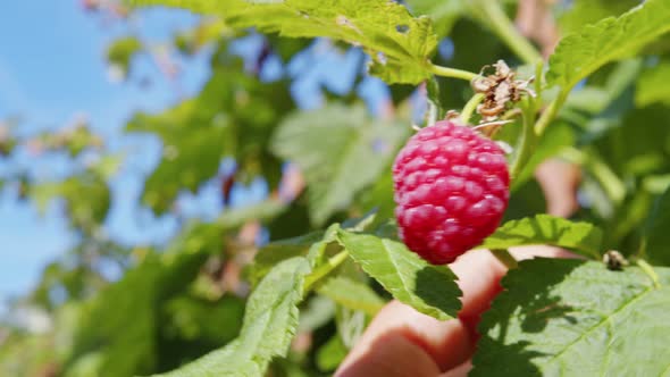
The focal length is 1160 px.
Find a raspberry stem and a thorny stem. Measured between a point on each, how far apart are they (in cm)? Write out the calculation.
Raspberry stem: at (524, 141), depth ~ 19.6 cm
Thorny stem: at (452, 73), depth ~ 19.1 cm
Offset in the image plane ~ 1.7 cm
Depth offset = 19.6 - 19.1 = 0.5 cm
Distance = sqrt(offset in the image plane**2 + depth offset**2) = sqrt(1.7**2 + 0.5**2) = 1.8 cm
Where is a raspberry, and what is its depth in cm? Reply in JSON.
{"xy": [449, 191], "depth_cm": 17.7}
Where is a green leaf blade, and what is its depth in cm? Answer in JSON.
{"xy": [337, 153], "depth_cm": 35.4}
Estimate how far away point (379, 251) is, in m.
0.183
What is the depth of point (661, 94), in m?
0.338
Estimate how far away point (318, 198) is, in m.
0.335
